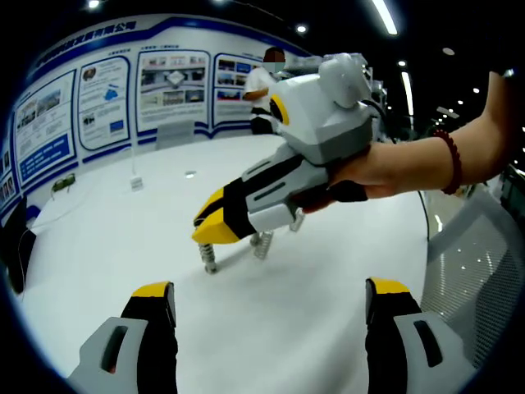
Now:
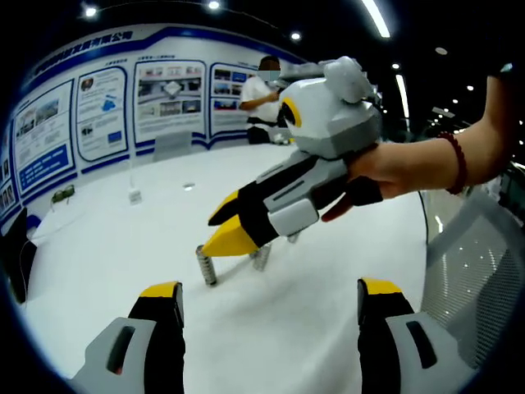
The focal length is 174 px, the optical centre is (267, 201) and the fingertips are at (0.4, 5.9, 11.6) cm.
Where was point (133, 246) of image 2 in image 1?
[132, 234]
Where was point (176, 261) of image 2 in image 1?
[174, 250]
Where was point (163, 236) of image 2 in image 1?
[163, 224]
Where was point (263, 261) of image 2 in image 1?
[265, 248]
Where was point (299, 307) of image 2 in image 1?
[298, 296]
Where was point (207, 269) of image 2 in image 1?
[208, 256]
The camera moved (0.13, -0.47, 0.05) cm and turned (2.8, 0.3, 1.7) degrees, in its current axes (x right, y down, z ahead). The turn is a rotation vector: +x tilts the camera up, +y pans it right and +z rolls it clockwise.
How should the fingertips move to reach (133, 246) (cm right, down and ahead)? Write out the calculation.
In image 1: (132, 234)
Lens distortion: too large to triangulate
Estimated depth ≈ 23.1 cm
Right of the camera ≈ -23.4 cm
Down from the camera ≈ 8.0 cm
Offset = (right, down, depth) - fingertips = (-23.4, 8.0, 23.1) - (0.4, 5.9, 11.6) = (-23.8, 2.1, 11.5) cm
Would the fingertips close on that exact spot? no
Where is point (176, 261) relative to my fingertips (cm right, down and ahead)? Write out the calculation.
In image 1: (174, 250)
Lens distortion: too large to triangulate
Estimated depth ≈ 21.9 cm
Right of the camera ≈ -13.2 cm
Down from the camera ≈ 8.8 cm
Offset = (right, down, depth) - fingertips = (-13.2, 8.8, 21.9) - (0.4, 5.9, 11.6) = (-13.6, 2.9, 10.3) cm
Would the fingertips close on that exact spot? no
